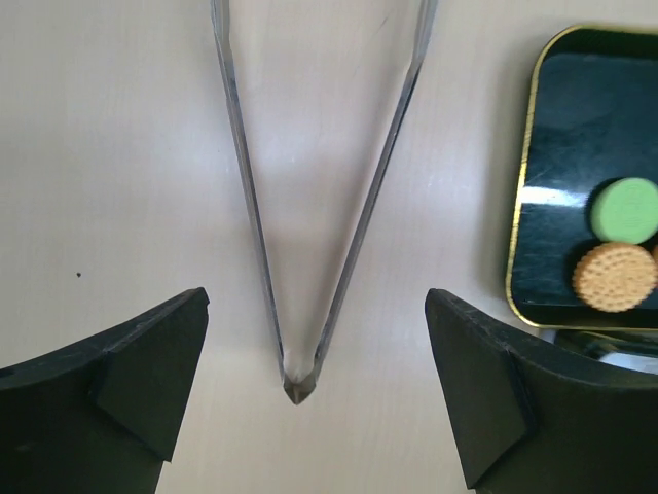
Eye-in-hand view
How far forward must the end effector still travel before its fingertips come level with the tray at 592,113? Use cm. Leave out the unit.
14.8
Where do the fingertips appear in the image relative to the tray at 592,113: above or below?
below
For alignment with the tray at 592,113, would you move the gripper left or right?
right
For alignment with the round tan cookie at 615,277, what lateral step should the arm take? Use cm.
19.0 to the right
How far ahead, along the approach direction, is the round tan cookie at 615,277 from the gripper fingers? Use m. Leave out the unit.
0.068
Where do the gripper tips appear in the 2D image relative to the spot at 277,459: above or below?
above
